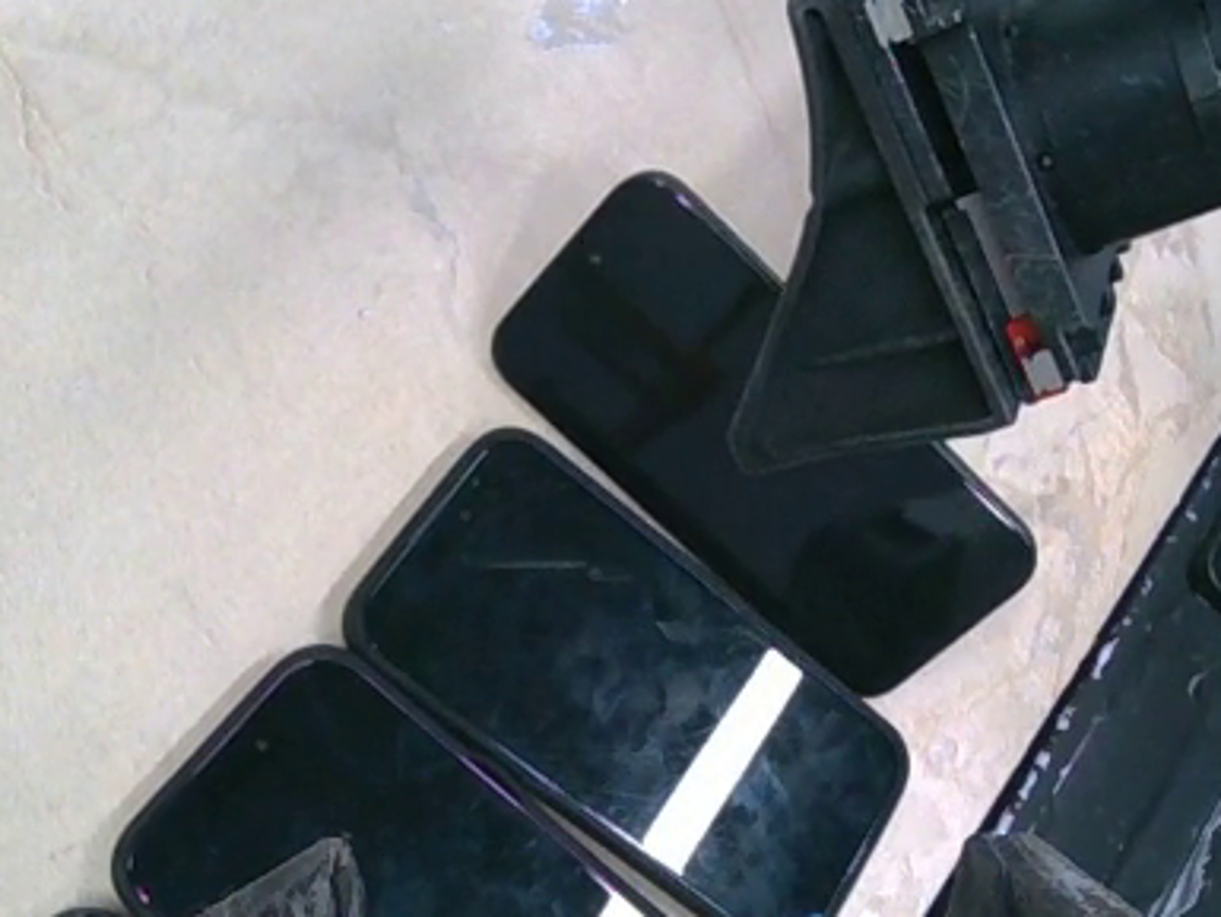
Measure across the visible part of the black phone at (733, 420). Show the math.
Physical size ≈ 15.9 cm
Opposite edges: (561, 248), (954, 640)
Apparent size = √((954 − 561)² + (640 − 248)²) = 555 px
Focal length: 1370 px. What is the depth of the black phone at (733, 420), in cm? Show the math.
Distance = focal length × physical size ÷ apparent size = 1370 × 15.9 ÷ 555 = 39.2 cm
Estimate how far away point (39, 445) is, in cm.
31.1
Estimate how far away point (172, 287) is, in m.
0.331
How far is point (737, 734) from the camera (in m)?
0.364
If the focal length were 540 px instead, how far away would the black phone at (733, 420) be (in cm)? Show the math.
Distance = focal length × physical size ÷ apparent size = 540 × 15.9 ÷ 555 = 15.5 cm
